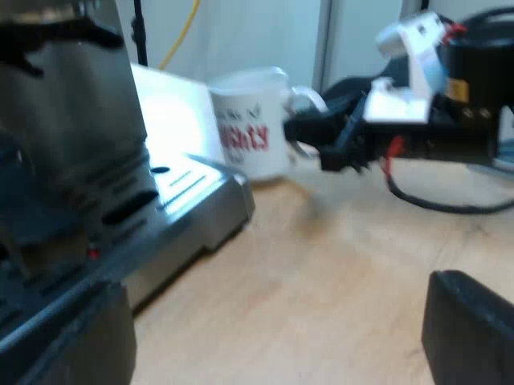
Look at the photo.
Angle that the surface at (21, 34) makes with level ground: 48 deg
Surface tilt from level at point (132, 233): 2 deg
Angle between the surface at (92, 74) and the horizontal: 89 deg
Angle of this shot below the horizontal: 34 deg
